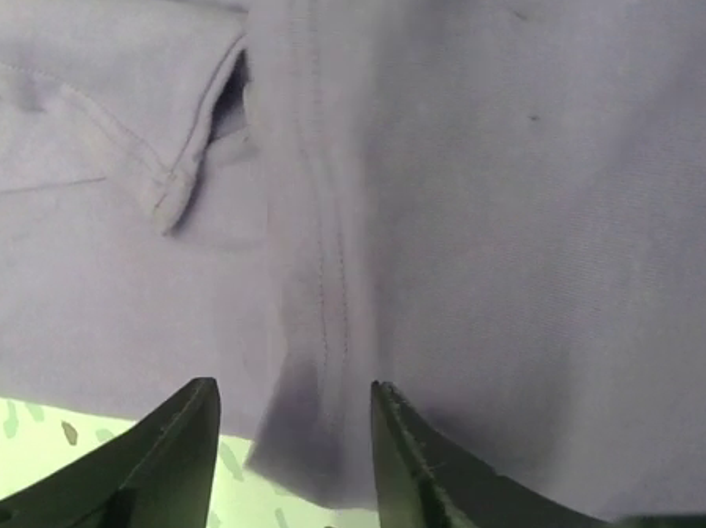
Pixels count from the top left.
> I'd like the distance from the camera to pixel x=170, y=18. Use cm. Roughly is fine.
17 cm
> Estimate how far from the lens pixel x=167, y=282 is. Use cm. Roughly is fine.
21 cm
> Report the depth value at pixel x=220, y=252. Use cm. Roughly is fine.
19 cm
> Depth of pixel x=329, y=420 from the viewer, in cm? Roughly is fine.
17 cm
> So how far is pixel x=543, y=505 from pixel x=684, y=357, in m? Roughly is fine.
0.08 m
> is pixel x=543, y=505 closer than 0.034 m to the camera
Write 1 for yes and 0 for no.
0
